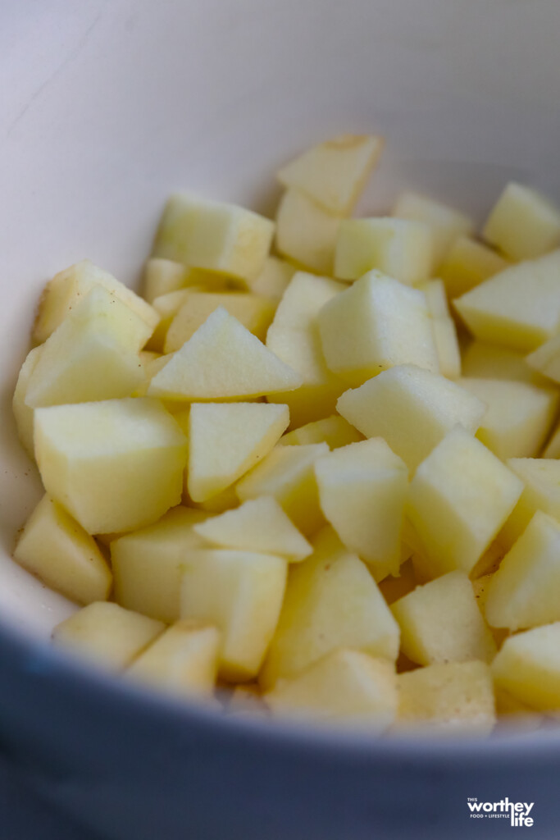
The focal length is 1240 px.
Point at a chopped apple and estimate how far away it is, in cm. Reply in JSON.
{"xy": [329, 614], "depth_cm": 18.0}
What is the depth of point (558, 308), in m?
0.236
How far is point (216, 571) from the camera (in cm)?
17.8
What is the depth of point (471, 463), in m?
0.189
